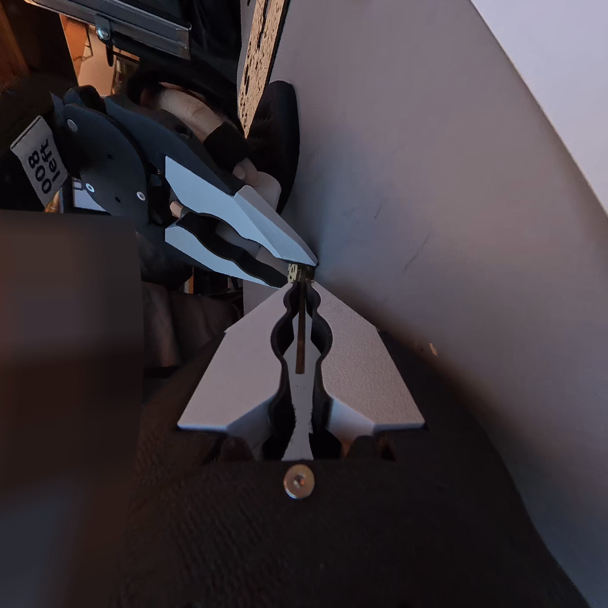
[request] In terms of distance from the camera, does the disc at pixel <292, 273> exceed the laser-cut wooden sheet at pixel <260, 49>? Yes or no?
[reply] No
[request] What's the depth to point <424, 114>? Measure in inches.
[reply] Approximately 4.0 in
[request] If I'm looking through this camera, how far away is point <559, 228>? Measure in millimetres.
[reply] Approximately 64 mm
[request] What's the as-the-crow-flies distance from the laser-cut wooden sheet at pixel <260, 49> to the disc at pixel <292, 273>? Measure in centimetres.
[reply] Approximately 32.7 cm
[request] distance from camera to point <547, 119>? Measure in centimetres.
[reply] Approximately 6.7 cm
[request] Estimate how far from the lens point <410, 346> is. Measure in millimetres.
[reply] Approximately 102 mm
